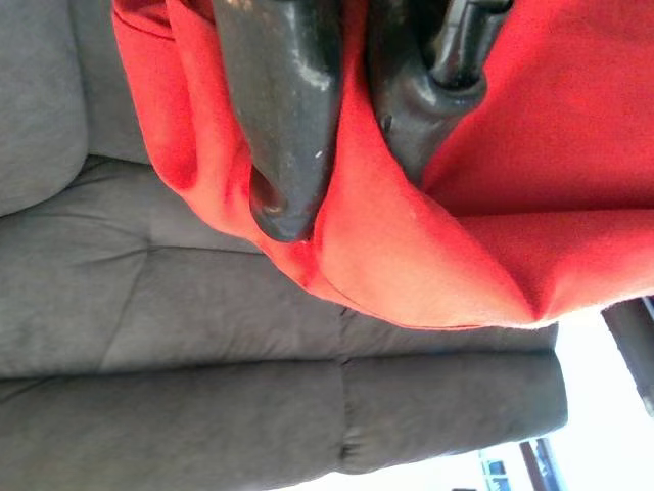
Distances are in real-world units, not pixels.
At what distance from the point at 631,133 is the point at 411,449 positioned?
0.867 metres

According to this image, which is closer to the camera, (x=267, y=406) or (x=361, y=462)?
(x=267, y=406)

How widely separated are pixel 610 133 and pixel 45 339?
0.681 m

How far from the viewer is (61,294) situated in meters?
0.574

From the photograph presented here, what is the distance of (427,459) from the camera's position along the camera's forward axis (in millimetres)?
865

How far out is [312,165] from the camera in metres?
0.061

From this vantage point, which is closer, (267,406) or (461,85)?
(461,85)

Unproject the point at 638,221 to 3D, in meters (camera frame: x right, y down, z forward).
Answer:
(0.066, -0.005, 0.086)

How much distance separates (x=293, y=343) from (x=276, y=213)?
2.372 ft

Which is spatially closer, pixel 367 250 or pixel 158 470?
pixel 367 250

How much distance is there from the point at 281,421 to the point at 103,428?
27.5 cm

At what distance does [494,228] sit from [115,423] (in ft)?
2.125

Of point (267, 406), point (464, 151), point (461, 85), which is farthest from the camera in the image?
point (267, 406)

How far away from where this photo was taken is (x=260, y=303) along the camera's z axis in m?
0.730

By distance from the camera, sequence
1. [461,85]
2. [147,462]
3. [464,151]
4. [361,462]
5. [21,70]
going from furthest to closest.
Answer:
1. [361,462]
2. [147,462]
3. [21,70]
4. [464,151]
5. [461,85]

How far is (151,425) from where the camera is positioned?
0.593m

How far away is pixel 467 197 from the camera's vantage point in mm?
96

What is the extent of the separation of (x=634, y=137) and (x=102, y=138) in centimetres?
64.5

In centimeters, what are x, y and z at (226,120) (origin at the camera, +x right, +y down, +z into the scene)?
(-2.1, -2.5, 8.2)

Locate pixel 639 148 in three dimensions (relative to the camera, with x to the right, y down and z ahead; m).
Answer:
(0.073, -0.023, 0.095)

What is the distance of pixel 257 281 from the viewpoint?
0.730 metres

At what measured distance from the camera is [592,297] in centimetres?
7.9

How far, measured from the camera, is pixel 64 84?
45.6cm
